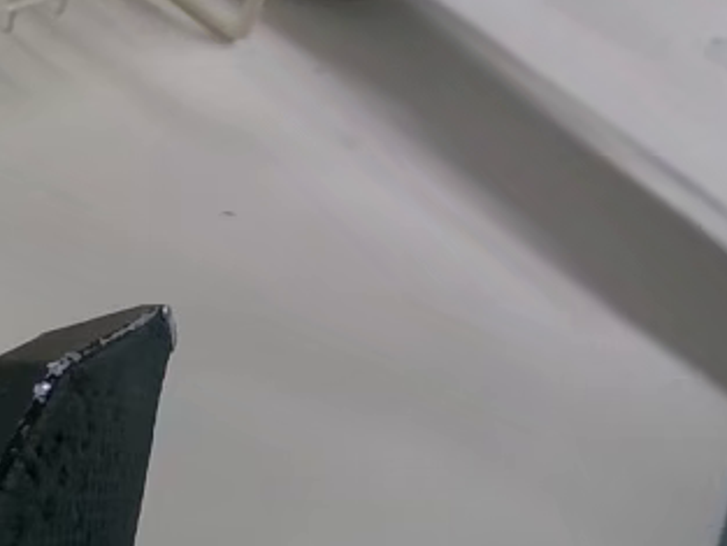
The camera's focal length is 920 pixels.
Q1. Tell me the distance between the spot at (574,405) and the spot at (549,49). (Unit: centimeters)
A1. 15.4 cm

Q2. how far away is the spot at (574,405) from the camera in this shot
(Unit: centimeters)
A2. 22.2 cm

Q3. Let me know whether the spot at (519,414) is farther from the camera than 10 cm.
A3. yes

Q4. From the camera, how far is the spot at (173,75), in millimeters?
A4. 235 mm

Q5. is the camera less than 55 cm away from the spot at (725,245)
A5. yes

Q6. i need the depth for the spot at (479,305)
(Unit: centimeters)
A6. 23.0 cm

